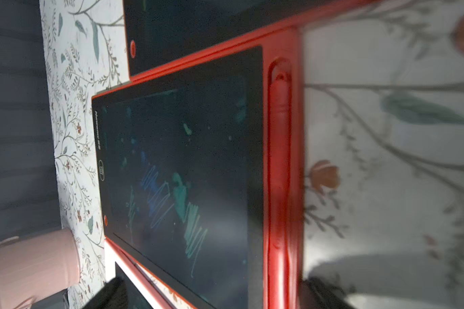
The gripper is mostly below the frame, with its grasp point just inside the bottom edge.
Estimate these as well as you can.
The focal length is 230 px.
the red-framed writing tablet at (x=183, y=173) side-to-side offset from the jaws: 0.9 inches left
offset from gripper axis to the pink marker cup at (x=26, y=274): 10.5 inches left, 7.3 inches down
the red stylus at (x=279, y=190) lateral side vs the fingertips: right
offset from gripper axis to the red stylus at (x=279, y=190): 1.0 inches right, 1.4 inches up
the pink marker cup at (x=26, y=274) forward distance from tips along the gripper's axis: 6.0 inches
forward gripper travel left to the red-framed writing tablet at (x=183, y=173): 2.3 inches
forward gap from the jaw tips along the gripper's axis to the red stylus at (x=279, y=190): 0.7 inches
